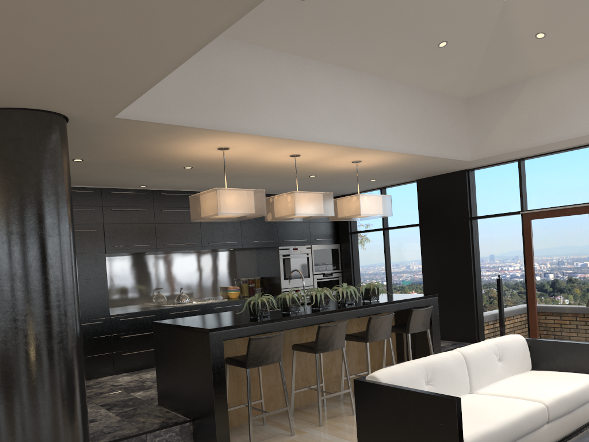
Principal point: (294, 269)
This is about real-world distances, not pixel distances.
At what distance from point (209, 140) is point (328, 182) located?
10.6 feet

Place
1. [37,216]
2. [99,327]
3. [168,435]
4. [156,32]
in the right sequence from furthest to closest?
[99,327] > [168,435] > [37,216] > [156,32]

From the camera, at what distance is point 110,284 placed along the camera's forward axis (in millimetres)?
7465

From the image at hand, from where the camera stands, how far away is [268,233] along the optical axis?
8421 mm

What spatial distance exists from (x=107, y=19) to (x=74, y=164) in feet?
10.8

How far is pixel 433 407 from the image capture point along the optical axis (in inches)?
116

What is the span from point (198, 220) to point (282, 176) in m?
2.11

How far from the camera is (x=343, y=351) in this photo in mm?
5088

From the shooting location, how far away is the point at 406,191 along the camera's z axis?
8268mm

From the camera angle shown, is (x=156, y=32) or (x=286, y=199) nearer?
(x=156, y=32)

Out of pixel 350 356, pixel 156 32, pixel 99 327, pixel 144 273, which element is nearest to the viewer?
pixel 156 32

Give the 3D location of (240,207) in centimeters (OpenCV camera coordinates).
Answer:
(-51, -59, 478)

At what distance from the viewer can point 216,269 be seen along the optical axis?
857 centimetres

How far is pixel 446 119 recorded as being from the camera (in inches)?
251

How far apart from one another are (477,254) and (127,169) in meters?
4.89

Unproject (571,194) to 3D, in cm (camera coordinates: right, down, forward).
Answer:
(343, -93, 628)

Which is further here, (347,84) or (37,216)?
(347,84)

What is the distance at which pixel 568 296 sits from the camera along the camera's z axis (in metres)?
6.31

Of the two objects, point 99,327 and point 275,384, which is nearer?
point 275,384

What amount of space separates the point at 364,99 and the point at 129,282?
4.40 m

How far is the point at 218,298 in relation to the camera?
8.05 m

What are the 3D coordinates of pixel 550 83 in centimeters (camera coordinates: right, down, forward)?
(292, -213, 581)

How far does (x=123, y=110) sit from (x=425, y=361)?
9.58 feet
